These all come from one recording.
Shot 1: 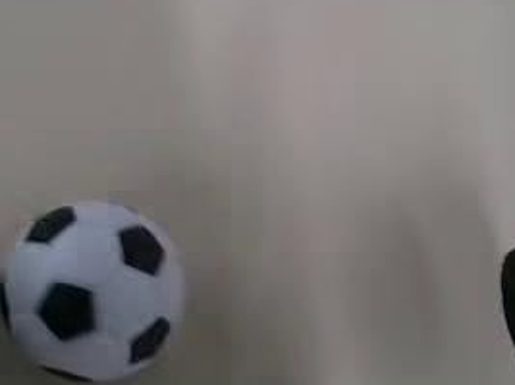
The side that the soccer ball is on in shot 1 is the left.
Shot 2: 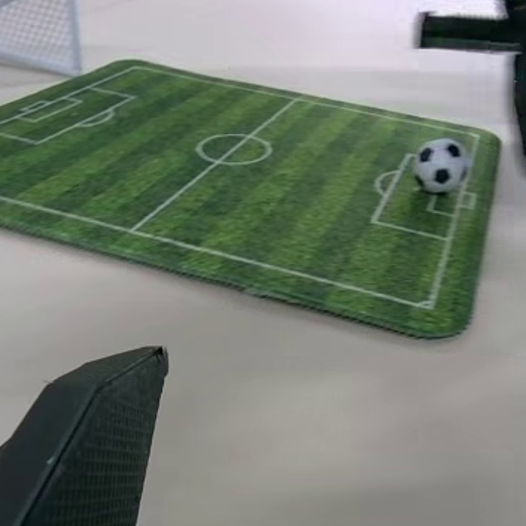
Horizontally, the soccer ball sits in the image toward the right.
